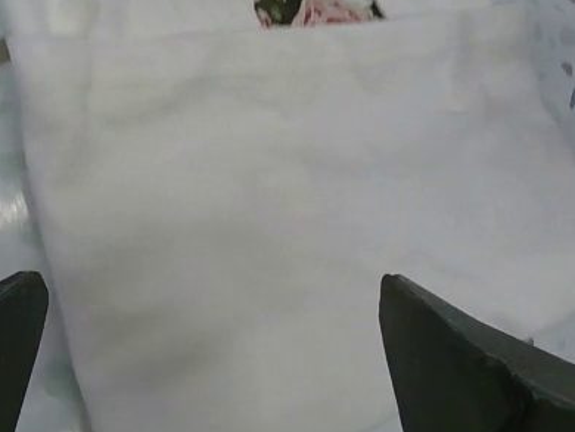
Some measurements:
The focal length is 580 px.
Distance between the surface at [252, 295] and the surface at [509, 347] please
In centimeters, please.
17
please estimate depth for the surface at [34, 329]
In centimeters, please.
14
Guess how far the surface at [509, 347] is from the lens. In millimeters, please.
99
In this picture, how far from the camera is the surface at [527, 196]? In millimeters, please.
337
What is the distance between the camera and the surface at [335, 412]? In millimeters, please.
257
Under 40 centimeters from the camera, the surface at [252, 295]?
Yes
